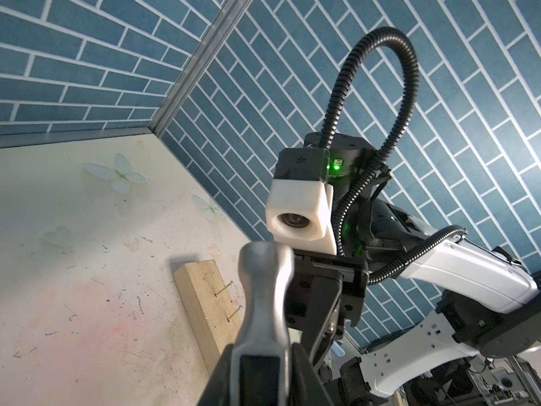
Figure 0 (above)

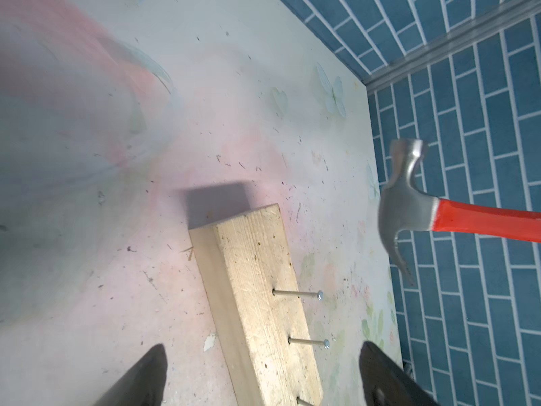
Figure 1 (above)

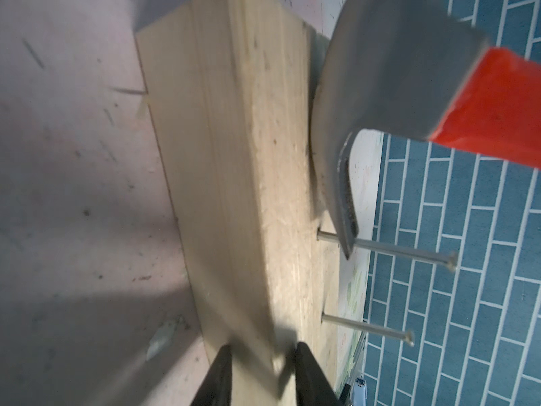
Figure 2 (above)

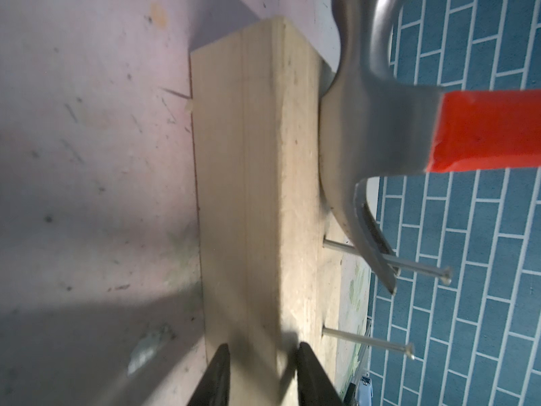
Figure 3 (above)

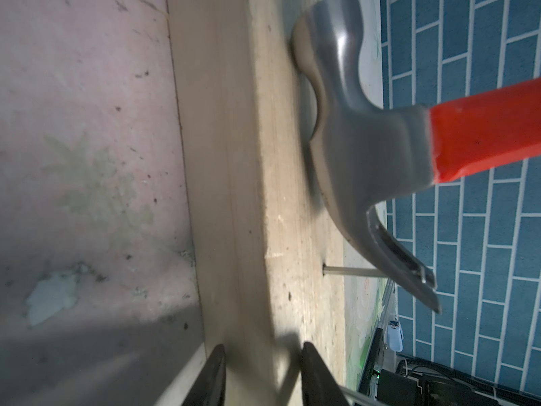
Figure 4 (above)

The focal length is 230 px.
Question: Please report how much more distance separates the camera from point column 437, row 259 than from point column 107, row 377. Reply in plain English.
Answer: Something like 48 centimetres.

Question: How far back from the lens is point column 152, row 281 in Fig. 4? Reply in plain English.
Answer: That's 8 centimetres.

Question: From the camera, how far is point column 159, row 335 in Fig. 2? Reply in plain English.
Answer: The camera is 8 centimetres from point column 159, row 335 in Fig. 2.

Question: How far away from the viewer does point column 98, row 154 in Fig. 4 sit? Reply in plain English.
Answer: Around 7 centimetres.

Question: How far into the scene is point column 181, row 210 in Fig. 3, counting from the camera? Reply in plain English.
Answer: I'd say 9 centimetres.

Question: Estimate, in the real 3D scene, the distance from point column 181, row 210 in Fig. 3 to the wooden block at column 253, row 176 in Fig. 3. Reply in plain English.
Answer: The distance is about 3 centimetres.

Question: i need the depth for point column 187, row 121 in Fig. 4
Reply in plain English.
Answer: It's about 9 centimetres away.

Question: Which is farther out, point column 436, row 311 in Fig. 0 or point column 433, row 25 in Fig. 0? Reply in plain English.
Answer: Point column 433, row 25 in Fig. 0, by depth.

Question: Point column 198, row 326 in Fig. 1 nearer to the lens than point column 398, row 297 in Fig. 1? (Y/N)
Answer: Y

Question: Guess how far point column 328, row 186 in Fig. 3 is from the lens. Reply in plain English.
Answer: It's 10 centimetres away.

